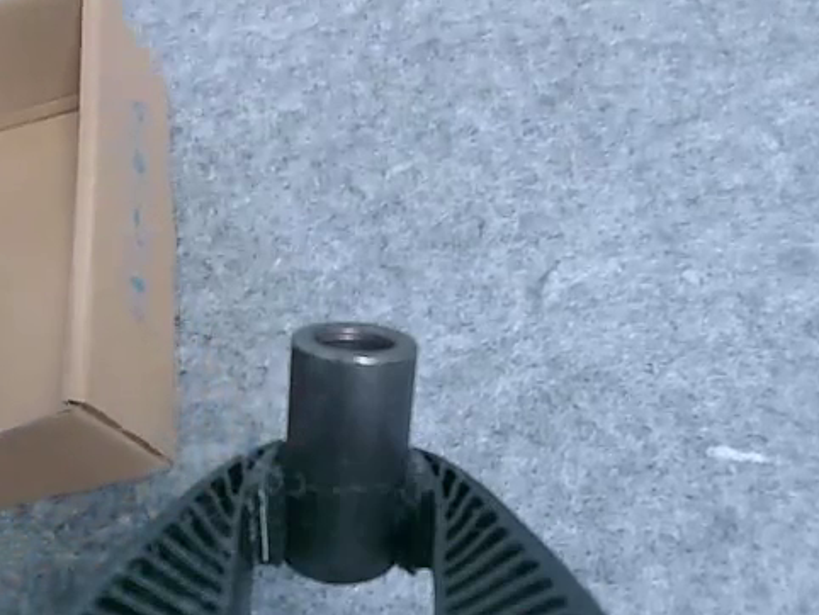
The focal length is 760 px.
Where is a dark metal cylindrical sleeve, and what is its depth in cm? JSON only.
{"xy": [354, 371], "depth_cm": 10.7}
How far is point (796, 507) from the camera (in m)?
0.181
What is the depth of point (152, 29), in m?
0.306
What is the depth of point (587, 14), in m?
0.264
